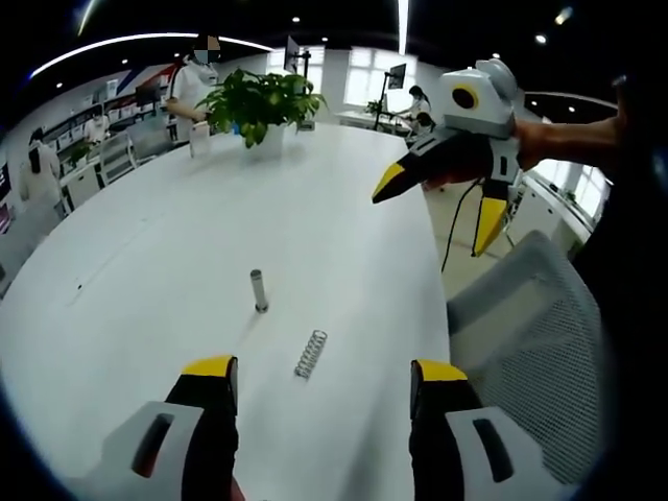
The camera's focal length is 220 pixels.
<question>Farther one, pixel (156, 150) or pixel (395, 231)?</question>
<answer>pixel (156, 150)</answer>
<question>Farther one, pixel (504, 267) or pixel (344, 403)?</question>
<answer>pixel (504, 267)</answer>
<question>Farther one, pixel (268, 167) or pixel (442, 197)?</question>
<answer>pixel (442, 197)</answer>
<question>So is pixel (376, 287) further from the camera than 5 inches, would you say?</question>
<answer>yes</answer>
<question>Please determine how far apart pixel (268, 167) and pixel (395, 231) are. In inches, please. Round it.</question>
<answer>about 17 inches</answer>
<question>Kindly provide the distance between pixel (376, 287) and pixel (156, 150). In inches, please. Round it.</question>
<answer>about 86 inches</answer>
